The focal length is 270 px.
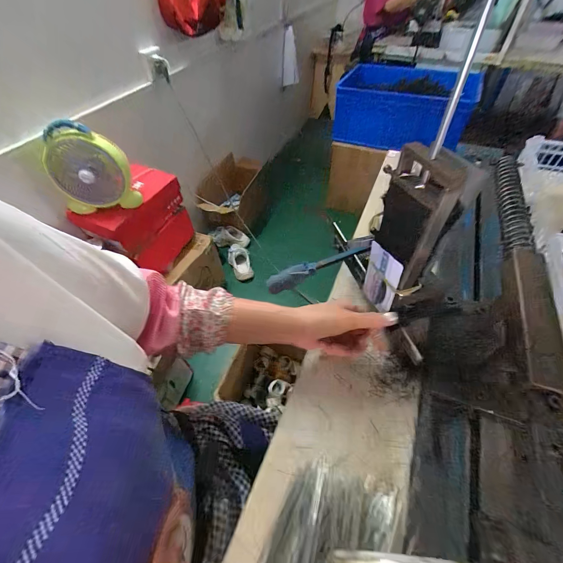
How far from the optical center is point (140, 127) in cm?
137.3

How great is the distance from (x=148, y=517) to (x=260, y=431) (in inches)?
9.50

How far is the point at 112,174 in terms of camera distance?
81.9cm

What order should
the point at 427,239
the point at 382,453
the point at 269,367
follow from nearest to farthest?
the point at 427,239 < the point at 382,453 < the point at 269,367

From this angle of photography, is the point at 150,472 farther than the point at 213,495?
No

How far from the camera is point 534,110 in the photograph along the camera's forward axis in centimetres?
167.5

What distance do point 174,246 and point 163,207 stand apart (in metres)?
0.160

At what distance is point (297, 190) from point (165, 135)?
0.722m

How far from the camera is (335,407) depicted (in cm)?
36.0

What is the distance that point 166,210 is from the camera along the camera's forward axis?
3.413 ft

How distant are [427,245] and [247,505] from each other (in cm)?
34.5

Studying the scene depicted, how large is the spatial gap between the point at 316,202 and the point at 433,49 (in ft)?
2.579

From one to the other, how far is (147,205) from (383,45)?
1.342 m

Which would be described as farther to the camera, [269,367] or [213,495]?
[269,367]

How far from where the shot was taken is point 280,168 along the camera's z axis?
121.9 cm

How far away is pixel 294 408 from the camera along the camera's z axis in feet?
1.179

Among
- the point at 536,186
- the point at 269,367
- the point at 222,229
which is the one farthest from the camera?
the point at 222,229

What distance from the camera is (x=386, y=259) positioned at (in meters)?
0.312

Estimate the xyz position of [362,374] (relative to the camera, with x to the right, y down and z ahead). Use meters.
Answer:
(0.115, 0.131, 0.384)

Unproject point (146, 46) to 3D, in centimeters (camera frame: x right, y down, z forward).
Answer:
(-49.0, -85.4, 98.5)

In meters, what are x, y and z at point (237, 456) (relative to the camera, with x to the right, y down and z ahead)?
(-0.061, 0.246, 0.382)

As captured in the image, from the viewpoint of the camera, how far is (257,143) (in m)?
1.329

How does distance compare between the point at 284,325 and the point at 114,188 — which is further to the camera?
the point at 114,188
